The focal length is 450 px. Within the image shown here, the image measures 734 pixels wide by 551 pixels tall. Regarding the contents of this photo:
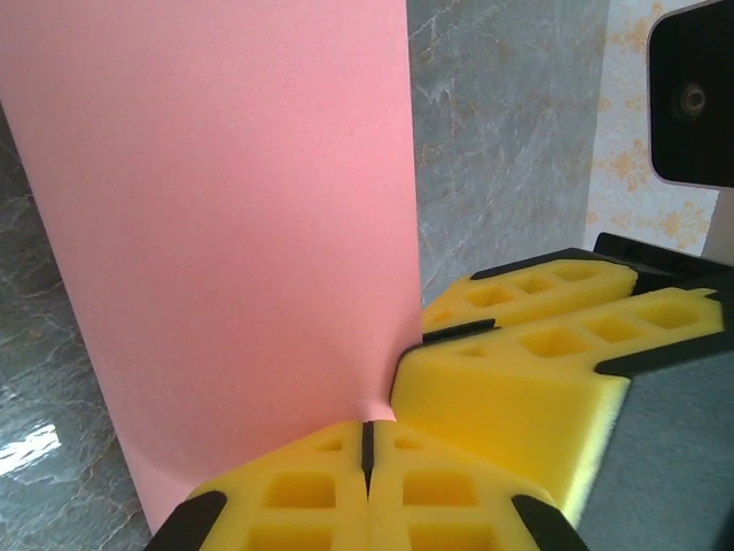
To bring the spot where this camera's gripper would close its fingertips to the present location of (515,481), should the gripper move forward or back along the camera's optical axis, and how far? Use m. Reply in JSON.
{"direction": "back", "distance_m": 0.027}

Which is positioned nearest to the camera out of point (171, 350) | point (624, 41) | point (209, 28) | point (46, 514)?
point (209, 28)

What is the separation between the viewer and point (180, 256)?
0.081m

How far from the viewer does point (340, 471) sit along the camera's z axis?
7.0 cm

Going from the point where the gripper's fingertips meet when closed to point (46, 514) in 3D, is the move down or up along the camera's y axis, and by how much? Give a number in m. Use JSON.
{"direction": "down", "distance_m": 0.025}

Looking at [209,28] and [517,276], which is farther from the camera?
[517,276]

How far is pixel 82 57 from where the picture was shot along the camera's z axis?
69 millimetres

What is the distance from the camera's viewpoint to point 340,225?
81 millimetres

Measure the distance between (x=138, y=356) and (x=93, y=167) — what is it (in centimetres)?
4.0

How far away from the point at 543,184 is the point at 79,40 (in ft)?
1.217

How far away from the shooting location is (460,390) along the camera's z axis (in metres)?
0.082

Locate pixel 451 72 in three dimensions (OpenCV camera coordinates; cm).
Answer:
(4.6, -10.4, 23.0)

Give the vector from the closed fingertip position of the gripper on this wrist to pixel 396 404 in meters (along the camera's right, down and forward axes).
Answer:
(0.006, -0.009, -0.003)

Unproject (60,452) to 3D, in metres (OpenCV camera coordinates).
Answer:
(-0.076, 0.044, 0.112)

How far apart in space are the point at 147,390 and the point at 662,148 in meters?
0.152

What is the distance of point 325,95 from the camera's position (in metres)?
0.074

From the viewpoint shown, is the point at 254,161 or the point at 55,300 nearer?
the point at 254,161

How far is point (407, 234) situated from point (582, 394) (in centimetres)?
4.1

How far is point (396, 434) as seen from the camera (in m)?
0.083

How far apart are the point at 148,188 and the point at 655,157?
0.138 m

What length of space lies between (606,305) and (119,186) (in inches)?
3.78

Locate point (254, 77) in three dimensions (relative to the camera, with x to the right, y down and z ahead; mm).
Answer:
(-17, -31, 71)

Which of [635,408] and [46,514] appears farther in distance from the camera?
[46,514]

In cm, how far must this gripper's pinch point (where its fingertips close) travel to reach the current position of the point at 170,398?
4.3

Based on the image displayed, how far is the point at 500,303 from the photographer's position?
0.104 m

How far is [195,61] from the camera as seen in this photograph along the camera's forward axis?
69 millimetres

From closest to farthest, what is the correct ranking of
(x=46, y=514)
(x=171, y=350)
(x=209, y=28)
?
(x=209, y=28)
(x=171, y=350)
(x=46, y=514)
